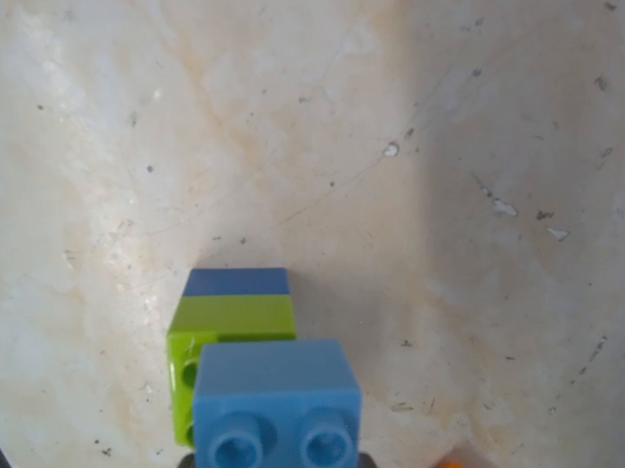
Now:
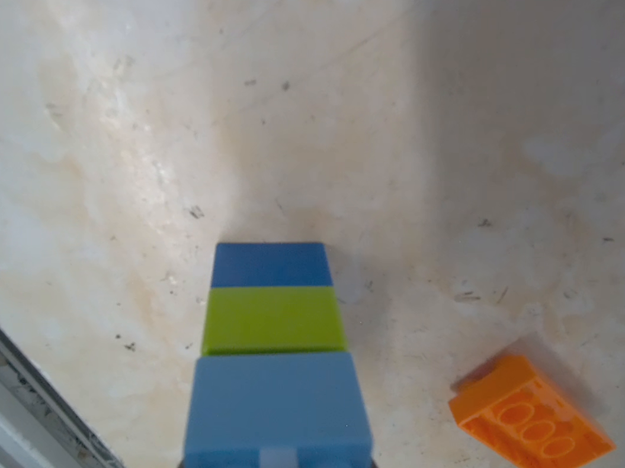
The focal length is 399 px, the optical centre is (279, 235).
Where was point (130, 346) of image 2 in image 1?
[107, 451]
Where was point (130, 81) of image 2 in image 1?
[128, 236]
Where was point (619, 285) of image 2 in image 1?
[529, 398]
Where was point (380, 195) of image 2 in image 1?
[319, 320]
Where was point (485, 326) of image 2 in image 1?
[422, 436]
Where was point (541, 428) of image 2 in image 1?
out of view
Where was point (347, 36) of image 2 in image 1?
[286, 208]
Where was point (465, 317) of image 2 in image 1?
[403, 426]
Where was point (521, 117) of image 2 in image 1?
[420, 263]
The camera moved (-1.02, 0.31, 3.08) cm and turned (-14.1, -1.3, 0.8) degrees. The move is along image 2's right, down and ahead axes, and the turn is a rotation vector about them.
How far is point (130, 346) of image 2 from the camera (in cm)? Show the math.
Same point in image 1: (107, 451)
Lens distortion: small, but non-square pixels can throw off triangulation
Depth ≈ 13.4 cm
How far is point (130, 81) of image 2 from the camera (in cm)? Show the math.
Same point in image 1: (128, 236)
Lens distortion: small, but non-square pixels can throw off triangulation
Depth ≈ 9.1 cm
